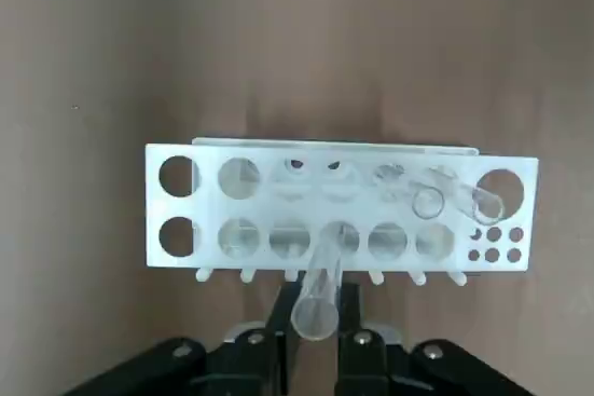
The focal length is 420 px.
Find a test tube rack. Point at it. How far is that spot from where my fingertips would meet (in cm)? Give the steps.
Where the fingertips would meet: at (322, 306), depth ~ 15.6 cm
Test tube rack: at (202, 208), depth ~ 22.9 cm
Ahead = object depth - fingertip depth = 22.9 - 15.6 = 7.3 cm
Right of the fingertips ~ -7.0 cm
Down from the fingertips ~ -3.0 cm
Total distance = sqrt(ahead**2 + right**2 + down**2) = sqrt(7.3**2 + (-7.0)**2 + (-3.0)**2) = 10.5 cm
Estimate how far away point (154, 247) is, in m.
0.23
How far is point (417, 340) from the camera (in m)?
0.35
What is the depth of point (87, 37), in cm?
30.3
